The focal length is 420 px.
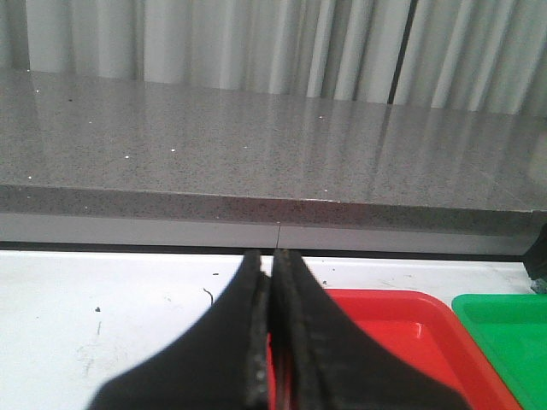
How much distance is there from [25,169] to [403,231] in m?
0.535

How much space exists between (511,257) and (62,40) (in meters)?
1.088

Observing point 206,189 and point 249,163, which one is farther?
point 249,163

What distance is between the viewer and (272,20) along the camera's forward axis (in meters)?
1.026

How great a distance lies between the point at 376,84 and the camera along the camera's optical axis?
1.129m

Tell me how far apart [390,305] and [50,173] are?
0.468 meters

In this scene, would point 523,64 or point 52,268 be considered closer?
point 52,268

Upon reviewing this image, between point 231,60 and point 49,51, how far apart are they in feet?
1.482

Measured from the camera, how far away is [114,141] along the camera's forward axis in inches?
27.23

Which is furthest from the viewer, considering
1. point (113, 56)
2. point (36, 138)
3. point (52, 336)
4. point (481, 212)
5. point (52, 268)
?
point (113, 56)

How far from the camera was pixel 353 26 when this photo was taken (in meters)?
1.059

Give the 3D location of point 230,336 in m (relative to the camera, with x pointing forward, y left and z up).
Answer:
(0.075, 0.008, -0.027)

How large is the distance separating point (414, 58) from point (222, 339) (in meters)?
1.171

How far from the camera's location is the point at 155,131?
756mm

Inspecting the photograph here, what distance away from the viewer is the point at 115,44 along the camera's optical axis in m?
1.056

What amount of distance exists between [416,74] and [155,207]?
0.868 m

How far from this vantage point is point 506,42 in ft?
3.729

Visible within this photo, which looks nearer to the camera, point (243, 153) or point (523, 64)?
point (243, 153)

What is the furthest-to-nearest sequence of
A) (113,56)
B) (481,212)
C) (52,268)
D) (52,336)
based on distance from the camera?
(113,56) → (481,212) → (52,268) → (52,336)

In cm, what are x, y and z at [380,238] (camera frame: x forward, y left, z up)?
(62.4, -15.8, -7.8)

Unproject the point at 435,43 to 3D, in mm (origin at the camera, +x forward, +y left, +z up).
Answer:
(1117, -426, 378)

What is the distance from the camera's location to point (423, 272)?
613 mm

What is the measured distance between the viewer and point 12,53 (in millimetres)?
1071
